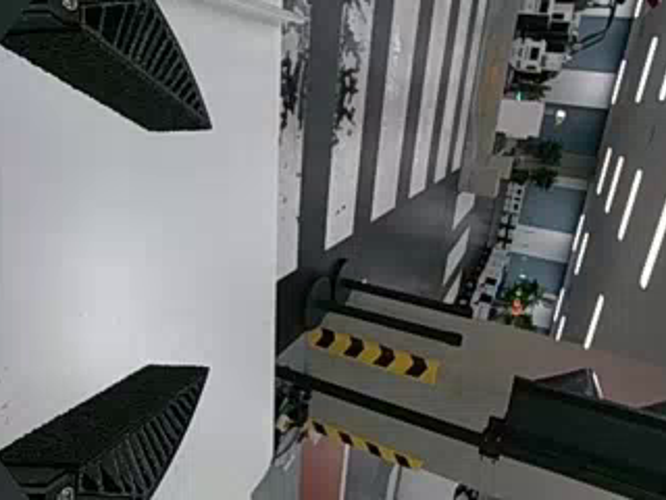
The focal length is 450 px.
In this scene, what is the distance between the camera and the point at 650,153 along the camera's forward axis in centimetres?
685.5

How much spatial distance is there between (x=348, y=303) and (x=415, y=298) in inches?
22.21

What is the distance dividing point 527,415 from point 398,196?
249.6 cm

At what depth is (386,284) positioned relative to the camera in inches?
160.40

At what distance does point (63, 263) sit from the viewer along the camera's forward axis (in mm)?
395

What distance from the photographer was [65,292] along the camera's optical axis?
402mm

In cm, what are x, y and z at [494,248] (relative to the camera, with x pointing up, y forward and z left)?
(2.7, 1374.8, -505.7)

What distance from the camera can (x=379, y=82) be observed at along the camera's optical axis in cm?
289.2

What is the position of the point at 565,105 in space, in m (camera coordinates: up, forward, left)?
(4.395, 13.072, -7.044)

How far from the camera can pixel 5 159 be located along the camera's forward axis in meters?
0.339

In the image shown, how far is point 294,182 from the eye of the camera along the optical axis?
7.267ft

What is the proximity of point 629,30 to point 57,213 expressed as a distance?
51.581ft

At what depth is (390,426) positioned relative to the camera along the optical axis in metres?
2.659

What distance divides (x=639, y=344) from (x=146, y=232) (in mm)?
6206

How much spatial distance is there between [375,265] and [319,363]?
45.47 inches

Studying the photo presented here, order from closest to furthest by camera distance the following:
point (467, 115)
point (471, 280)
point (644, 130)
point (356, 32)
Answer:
point (356, 32) → point (467, 115) → point (644, 130) → point (471, 280)

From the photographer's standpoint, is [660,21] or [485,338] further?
[660,21]

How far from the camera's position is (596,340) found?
7.541 meters

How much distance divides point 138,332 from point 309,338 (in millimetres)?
2296

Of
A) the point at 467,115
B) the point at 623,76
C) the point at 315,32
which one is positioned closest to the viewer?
the point at 315,32

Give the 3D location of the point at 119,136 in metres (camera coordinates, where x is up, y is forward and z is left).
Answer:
(0.101, 0.415, 0.188)

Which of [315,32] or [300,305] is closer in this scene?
[315,32]

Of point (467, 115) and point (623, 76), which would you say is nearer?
point (467, 115)
